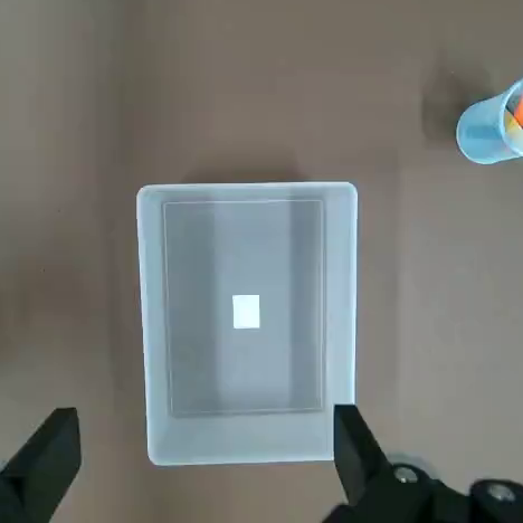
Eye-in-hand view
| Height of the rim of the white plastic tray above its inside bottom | 88mm |
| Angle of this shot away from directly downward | 8 degrees |
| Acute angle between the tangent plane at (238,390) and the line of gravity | 90 degrees |
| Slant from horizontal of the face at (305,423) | 83 degrees |
